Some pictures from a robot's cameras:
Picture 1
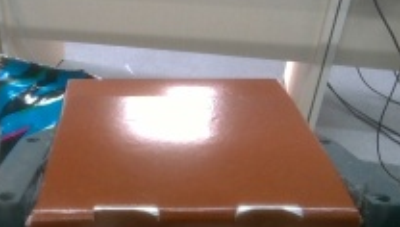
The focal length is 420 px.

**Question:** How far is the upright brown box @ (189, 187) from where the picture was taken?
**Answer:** 0.073 m

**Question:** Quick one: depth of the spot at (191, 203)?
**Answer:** 0.070 m

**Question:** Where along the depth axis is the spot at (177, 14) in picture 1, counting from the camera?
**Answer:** 1.452 m

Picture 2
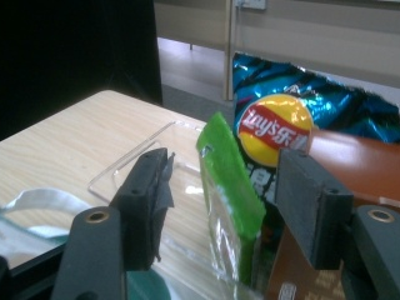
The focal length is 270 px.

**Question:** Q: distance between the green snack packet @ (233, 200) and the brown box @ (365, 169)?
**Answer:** 0.080 m

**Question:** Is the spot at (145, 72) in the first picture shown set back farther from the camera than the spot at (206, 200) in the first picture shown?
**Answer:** yes

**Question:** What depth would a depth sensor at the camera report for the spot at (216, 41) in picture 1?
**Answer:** 1.495 m

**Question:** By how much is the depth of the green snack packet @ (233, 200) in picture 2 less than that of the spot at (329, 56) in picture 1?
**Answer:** 1.303 m

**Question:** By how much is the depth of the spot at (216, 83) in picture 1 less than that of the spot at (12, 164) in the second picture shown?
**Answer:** 0.320 m

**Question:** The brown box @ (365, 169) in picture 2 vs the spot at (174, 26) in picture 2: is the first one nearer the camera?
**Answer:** yes

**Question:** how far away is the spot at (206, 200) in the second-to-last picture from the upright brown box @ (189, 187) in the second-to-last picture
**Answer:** 0.004 m

